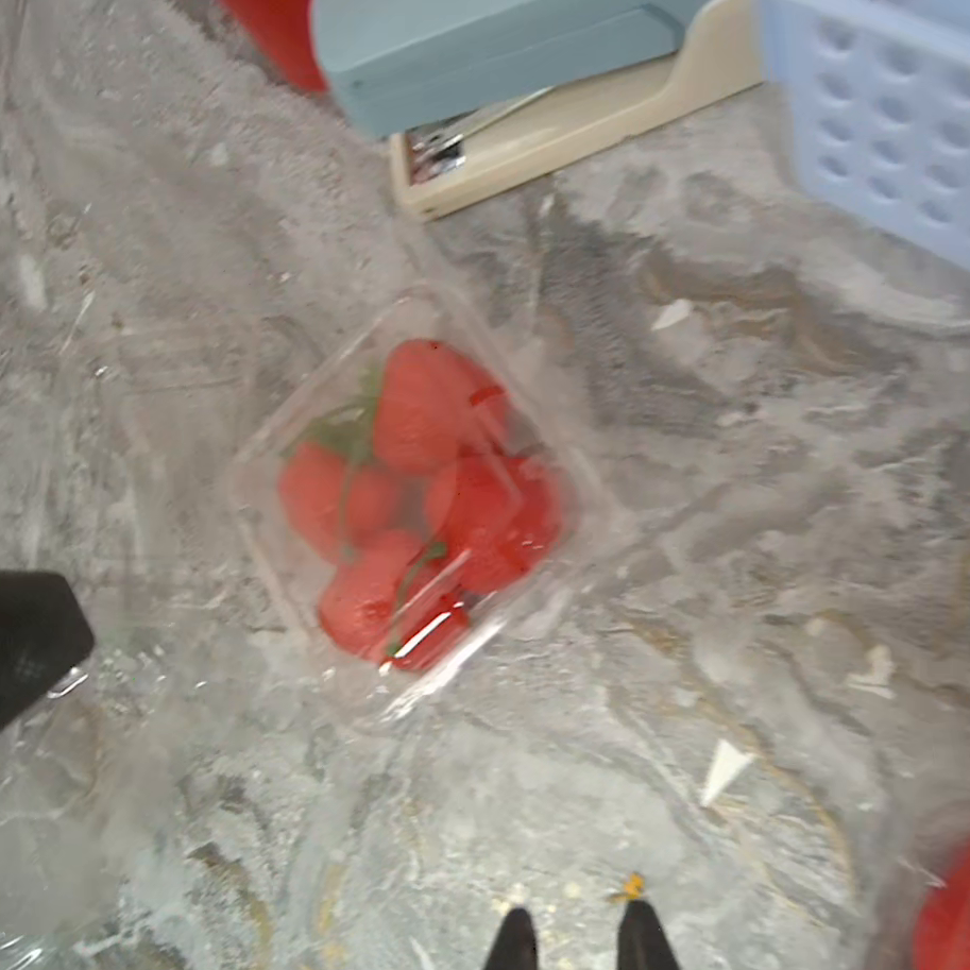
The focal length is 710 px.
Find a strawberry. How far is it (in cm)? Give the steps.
Position in the image: (445, 410)
Endpoints: (431, 471), (454, 348)
Size in pixels = √((454 − 431)² + (471 − 348)²) = 125 px
True size ≈ 3.6 cm
Distance = focal length × true size / size in pixels = 710 × 3.6 / 125 = 20.4 cm
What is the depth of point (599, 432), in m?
0.24
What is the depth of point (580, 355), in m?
0.24
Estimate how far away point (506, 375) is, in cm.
25.0
